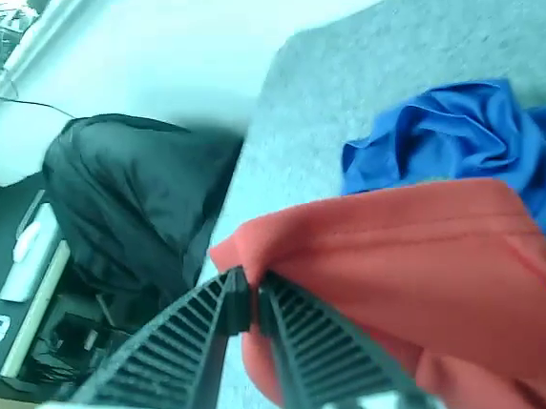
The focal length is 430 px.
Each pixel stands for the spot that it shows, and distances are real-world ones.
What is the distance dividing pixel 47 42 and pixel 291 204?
23.82 inches

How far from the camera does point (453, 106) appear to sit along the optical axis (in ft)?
0.974

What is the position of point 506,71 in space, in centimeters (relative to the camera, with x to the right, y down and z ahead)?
(19.7, -11.3, 36.4)

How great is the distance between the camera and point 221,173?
708 millimetres

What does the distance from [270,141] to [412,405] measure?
51.3cm

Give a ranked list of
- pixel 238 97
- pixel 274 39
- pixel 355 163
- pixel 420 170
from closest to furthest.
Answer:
pixel 420 170, pixel 355 163, pixel 274 39, pixel 238 97

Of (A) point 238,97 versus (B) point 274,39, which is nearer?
(B) point 274,39

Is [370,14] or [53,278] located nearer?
[370,14]

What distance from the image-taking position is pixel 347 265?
0.138 meters

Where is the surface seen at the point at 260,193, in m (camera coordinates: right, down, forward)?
(-0.016, -0.014, 0.539)

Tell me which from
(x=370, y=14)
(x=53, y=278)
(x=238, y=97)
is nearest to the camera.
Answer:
(x=370, y=14)

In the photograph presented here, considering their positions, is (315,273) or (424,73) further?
(424,73)

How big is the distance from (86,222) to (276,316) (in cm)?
82.9

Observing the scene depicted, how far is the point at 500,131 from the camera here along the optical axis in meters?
0.271

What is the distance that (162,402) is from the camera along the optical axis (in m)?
0.080

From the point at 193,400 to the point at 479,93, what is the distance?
27.9cm

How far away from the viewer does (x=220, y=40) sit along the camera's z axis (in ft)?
2.196

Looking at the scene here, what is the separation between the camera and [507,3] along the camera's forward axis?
396 millimetres

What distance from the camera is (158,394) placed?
0.082m

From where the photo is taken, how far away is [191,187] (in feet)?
2.257

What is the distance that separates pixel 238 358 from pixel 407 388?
1.234 feet

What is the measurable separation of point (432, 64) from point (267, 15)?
27.3 cm

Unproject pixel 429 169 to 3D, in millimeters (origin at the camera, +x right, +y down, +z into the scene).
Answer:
(130, -30, 359)
